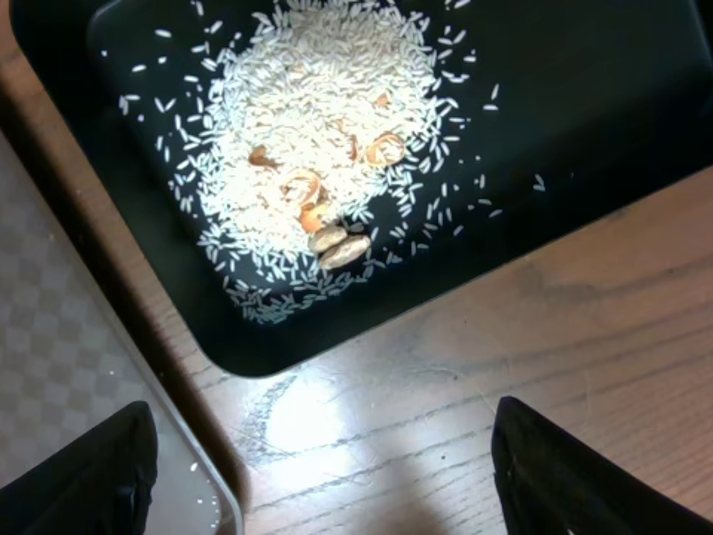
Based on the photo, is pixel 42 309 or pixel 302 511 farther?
pixel 302 511

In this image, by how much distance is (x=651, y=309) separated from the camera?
0.261 meters

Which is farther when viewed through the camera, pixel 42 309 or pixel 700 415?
pixel 700 415

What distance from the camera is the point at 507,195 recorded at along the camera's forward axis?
23.7cm

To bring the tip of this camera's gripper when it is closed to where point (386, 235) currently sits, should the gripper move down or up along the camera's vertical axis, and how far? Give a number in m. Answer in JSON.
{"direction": "up", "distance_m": 0.050}

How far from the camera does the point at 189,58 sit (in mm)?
211

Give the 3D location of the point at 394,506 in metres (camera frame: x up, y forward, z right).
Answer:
(-0.137, 0.279, 0.021)

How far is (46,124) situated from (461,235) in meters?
0.206

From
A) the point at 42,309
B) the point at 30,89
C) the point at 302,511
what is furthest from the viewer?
the point at 302,511

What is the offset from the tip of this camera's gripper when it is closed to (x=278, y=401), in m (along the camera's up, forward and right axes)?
(-0.039, 0.165, -0.034)

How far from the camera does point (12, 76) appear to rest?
8.25 inches

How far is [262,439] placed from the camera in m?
0.264

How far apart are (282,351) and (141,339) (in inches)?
3.16

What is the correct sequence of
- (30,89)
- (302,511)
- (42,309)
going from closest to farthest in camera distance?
(30,89)
(42,309)
(302,511)

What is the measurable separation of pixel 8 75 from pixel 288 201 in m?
0.144

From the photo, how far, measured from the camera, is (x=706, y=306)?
263 mm

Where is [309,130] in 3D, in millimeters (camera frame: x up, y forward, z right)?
(62, 217, -21)

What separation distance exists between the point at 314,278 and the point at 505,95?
0.405ft

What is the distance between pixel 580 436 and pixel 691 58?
0.195 metres

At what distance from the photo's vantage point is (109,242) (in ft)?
0.759

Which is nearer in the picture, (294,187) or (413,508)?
(294,187)

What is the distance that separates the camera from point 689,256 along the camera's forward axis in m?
0.255

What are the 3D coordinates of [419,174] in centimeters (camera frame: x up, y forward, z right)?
(4.4, 23.1, 2.9)

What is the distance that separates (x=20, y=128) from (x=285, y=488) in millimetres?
234

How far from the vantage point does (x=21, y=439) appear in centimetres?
24.9

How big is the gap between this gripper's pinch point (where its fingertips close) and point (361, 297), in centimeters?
14.5

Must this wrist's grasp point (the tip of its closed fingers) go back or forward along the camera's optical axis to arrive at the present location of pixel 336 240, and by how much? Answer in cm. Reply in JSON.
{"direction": "forward", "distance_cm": 13.5}
